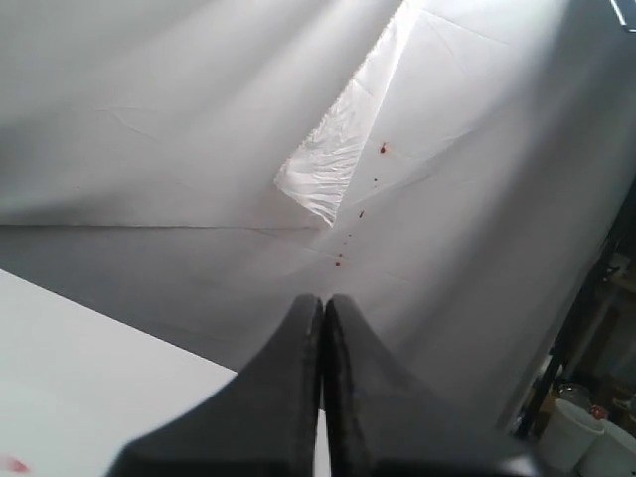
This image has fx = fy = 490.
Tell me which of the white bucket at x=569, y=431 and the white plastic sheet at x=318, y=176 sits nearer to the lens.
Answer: The white plastic sheet, I think.
